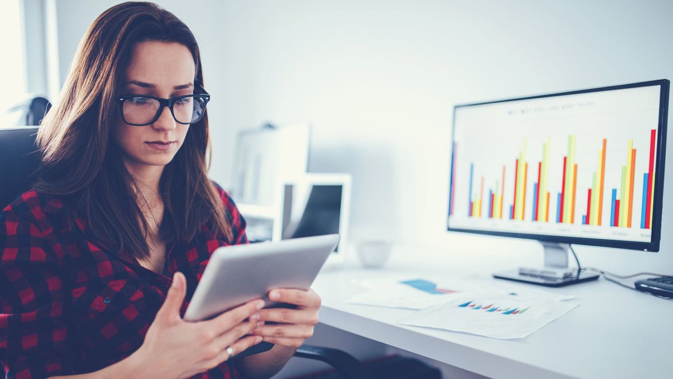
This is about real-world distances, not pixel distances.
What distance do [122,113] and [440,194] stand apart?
1.05 metres

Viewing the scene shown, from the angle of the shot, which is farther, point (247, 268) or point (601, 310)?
point (601, 310)

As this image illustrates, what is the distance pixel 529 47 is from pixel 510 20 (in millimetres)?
108

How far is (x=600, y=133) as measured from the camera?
1065 millimetres

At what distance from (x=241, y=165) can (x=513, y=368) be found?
5.37ft

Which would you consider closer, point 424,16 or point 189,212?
point 189,212

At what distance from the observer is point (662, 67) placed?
1146mm

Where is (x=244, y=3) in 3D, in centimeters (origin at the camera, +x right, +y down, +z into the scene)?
(-46, -92, 234)

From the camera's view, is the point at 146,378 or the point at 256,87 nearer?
the point at 146,378

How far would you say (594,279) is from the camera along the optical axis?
118 cm

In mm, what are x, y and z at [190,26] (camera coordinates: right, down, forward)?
(-724, -809, 2336)

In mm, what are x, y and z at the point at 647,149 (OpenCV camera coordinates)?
(658, -85, 998)

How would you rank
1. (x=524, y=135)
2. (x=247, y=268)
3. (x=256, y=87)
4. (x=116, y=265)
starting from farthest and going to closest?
1. (x=256, y=87)
2. (x=524, y=135)
3. (x=116, y=265)
4. (x=247, y=268)

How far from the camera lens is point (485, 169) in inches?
49.1

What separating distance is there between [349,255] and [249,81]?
117 centimetres

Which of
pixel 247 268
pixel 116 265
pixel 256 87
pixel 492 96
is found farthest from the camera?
pixel 256 87

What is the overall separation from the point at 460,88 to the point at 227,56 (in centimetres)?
139

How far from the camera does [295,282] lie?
0.72 metres

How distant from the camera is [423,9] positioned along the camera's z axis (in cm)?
162

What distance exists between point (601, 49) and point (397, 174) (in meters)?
0.74

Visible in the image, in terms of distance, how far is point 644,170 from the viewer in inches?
39.4

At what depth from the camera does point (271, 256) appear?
620mm

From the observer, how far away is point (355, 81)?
1.84 metres
